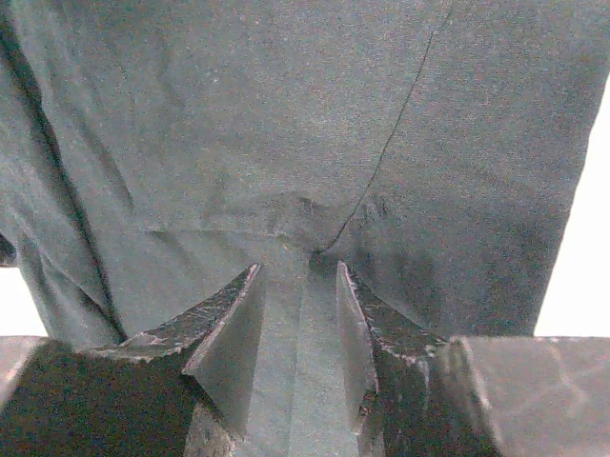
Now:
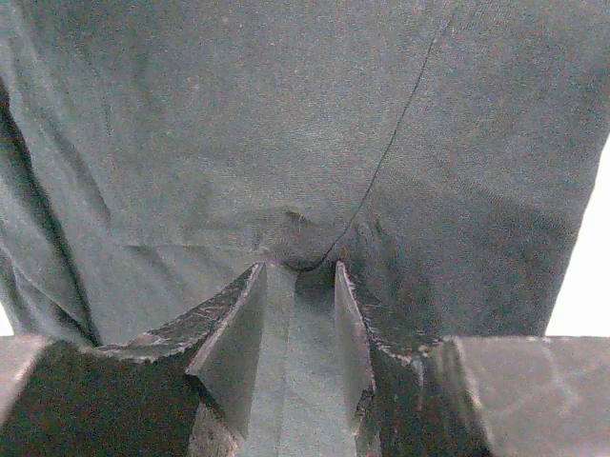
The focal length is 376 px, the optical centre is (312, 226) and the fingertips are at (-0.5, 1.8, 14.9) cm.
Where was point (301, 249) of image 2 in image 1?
[313, 232]
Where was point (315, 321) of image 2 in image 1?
[329, 299]
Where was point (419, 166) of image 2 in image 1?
[421, 149]
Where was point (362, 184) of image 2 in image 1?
[369, 167]
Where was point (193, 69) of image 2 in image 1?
[213, 64]
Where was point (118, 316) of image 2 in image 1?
[138, 300]
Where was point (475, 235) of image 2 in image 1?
[474, 214]
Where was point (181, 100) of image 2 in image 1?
[201, 93]
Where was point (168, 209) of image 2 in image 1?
[187, 196]
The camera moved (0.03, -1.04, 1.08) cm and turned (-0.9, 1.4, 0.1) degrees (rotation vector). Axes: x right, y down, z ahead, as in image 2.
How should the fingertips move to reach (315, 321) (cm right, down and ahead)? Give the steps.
Match in image 1: (329, 299)
Lens distortion: small
Corrected for the turn = (329, 299) rotated by (0.9, -1.4, -0.1) degrees = (320, 293)
Disparity in y = 293 - 321 = -28 px
Pixels from centre = 293 - 226 = 67 px
Depth = (focal length × move down - pixels from centre × move ahead) / disparity = (376 × (-1.04) - 67 × 1.08) / (-28) = (-391.04 - 72.36) / (-28) = -463.4 / (-28) = 16.6 cm
Right of the camera = (x - centre x) × depth / focal length = (315 - 312) × 16.6 / 376 = 0.1 cm
Down from the camera = (y - centre y) × depth / focal length = (321 - 226) × 16.6 / 376 = 4.2 cm
Offset = (right, down, depth) - fingertips = (0.1, 4.2, 16.6) - (-0.5, 1.8, 14.9) = (0.6, 2.4, 1.7) cm
Would closing now pinch that exact spot? no
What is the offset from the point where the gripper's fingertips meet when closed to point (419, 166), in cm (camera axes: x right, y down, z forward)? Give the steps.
Match in image 1: (421, 149)
Lens distortion: small
Corrected for the turn = (421, 149) rotated by (0.9, -1.4, -0.1) degrees = (411, 143)
Disparity in y = 143 - 166 = -23 px
Pixels from centre = 143 - 226 = -83 px
Depth = (focal length × move down - pixels from centre × move ahead) / disparity = (376 × (-1.04) - (-83) × 1.08) / (-23) = (-391.04 - (-89.64)) / (-23) = -301.4 / (-23) = 13.1 cm
Right of the camera = (x - centre x) × depth / focal length = (419 - 312) × 13.1 / 376 = 3.7 cm
Down from the camera = (y - centre y) × depth / focal length = (166 - 226) × 13.1 / 376 = -2.1 cm
Offset = (right, down, depth) - fingertips = (3.7, -2.1, 13.1) - (-0.5, 1.8, 14.9) = (4.2, -3.9, -1.8) cm
Would closing now pinch that exact spot? no
